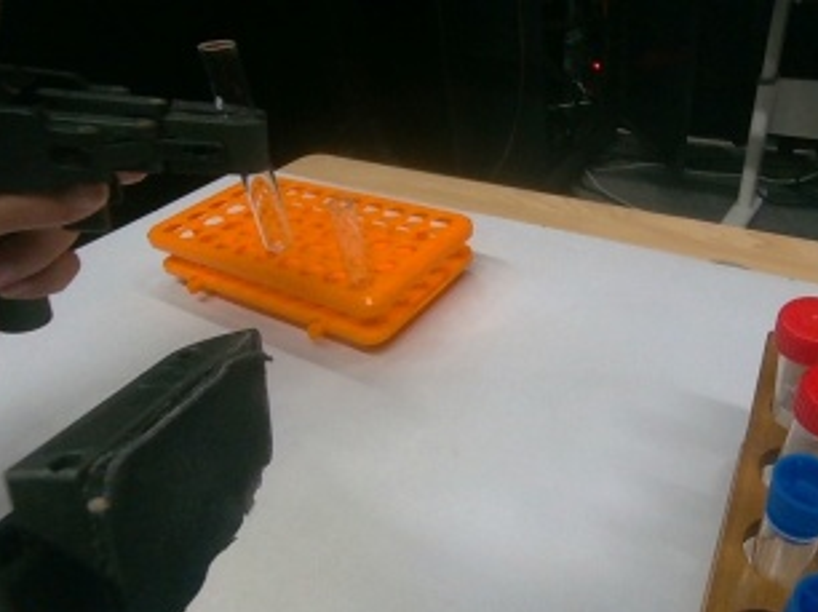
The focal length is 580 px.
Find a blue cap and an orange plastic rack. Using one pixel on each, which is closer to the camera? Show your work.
Blue cap: pixel (808, 493), depth ≈ 13.7 cm
Orange plastic rack: pixel (292, 284), depth ≈ 38.6 cm
Compare the depths: 13.7 < 38.6
Answer: blue cap
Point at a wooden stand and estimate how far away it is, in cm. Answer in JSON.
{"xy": [752, 591], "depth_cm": 15.7}
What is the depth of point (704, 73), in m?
1.974
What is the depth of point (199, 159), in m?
0.249
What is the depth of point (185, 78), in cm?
126.5
